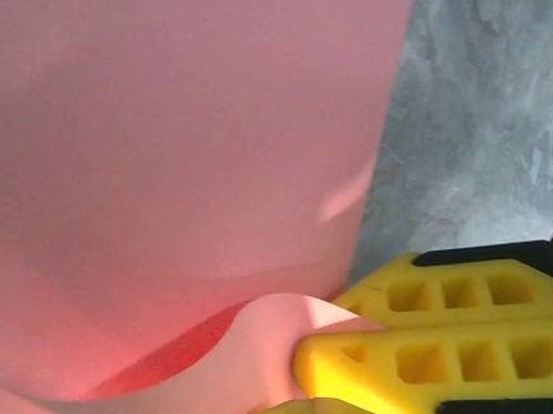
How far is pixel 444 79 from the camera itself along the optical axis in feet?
0.531

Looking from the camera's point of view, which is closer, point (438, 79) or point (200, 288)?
point (200, 288)

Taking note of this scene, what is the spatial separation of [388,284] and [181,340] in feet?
0.186

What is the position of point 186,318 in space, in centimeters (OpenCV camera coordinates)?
(-1.7, 2.1, 9.3)

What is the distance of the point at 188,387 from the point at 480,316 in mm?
67

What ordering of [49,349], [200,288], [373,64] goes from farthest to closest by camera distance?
1. [373,64]
2. [200,288]
3. [49,349]

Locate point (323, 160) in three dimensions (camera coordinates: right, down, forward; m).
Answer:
(0.011, -0.011, 0.117)

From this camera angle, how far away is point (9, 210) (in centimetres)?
6.4

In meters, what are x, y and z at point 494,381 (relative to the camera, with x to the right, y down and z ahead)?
(0.045, 0.036, 0.099)

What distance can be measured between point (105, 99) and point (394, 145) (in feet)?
0.305

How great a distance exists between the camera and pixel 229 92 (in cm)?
8.9

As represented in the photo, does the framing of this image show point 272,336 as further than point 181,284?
Yes

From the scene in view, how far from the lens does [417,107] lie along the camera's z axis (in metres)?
0.151

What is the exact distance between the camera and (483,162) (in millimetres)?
216

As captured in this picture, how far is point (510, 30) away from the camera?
0.664 ft

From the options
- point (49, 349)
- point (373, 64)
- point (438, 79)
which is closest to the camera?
point (49, 349)

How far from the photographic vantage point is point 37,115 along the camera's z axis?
64 mm

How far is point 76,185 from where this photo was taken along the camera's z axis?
7.0 centimetres

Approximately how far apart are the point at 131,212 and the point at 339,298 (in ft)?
0.212

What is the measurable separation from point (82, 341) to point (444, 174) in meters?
0.144

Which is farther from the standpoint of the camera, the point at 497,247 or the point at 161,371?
the point at 497,247

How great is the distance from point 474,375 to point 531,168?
9.07 inches

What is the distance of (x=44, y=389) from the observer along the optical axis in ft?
0.239
